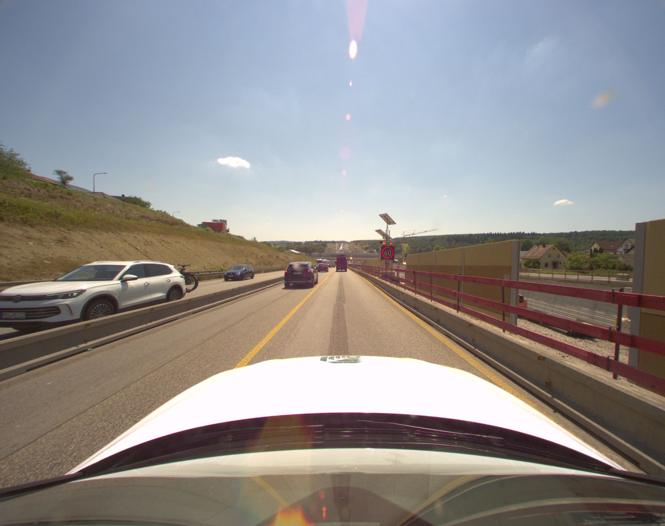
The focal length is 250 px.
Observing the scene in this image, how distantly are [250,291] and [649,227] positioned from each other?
46.9 ft

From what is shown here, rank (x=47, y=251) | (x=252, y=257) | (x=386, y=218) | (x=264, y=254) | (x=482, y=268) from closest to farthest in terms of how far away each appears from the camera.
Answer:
(x=482, y=268)
(x=47, y=251)
(x=386, y=218)
(x=252, y=257)
(x=264, y=254)

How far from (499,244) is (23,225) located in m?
30.8

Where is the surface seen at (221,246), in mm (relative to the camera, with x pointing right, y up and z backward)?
(-22112, 2730, -47409)

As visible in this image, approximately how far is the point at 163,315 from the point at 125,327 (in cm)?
112

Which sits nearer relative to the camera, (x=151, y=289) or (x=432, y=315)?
(x=432, y=315)

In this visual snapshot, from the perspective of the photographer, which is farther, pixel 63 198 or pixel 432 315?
pixel 63 198

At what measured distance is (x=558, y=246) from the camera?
3053 inches

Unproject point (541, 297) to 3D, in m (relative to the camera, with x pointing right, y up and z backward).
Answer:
(30.09, -5.14, -36.56)

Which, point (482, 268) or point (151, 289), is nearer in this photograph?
point (151, 289)

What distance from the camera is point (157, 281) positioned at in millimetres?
7913

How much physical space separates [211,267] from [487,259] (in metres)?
32.0

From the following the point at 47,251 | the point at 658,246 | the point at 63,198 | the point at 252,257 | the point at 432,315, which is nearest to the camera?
the point at 432,315

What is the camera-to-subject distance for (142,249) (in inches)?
1004

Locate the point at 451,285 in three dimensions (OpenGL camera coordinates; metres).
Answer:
(8.66, -1.79, -18.85)

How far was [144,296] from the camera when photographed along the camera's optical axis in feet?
24.0

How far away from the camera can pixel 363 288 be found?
14715 mm

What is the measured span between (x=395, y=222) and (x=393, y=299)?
17293 mm

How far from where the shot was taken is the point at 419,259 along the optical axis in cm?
2668

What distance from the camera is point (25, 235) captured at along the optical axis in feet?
54.1

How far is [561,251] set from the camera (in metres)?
77.6

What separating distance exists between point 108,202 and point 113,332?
48.5 m

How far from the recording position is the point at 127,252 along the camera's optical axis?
23.1 m
